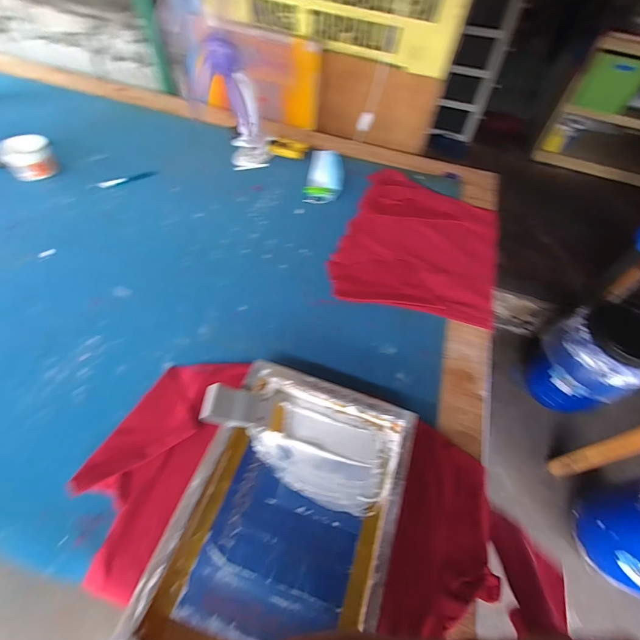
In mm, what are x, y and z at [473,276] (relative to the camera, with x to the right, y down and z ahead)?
(367, -106, 802)

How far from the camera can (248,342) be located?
69.7 cm

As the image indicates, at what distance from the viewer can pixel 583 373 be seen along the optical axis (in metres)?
1.336

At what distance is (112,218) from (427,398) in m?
0.860

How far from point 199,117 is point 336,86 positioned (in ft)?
1.587

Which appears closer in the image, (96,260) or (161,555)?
(161,555)

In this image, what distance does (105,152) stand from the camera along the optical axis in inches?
38.91

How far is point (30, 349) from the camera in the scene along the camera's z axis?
2.190 ft

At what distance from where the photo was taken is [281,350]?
70.0 cm

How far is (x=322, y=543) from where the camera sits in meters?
0.508

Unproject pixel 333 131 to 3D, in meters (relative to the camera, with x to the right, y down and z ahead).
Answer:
(0.051, -0.700, 1.243)

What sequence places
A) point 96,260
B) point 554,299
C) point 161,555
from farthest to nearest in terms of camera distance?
point 554,299 → point 96,260 → point 161,555

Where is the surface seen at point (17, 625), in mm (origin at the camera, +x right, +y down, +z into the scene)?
(-929, 937, 1132)

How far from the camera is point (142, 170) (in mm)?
972

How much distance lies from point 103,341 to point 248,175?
0.603 meters

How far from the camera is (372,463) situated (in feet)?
1.874

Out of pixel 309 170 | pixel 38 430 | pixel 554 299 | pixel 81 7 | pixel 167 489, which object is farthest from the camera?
pixel 554 299

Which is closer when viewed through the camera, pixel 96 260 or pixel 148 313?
pixel 148 313

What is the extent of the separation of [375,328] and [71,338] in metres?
0.587

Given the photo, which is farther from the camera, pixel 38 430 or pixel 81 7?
pixel 81 7

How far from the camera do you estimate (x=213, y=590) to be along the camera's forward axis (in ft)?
1.562

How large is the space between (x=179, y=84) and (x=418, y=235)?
112.1 centimetres

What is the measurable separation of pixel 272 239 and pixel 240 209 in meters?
0.145
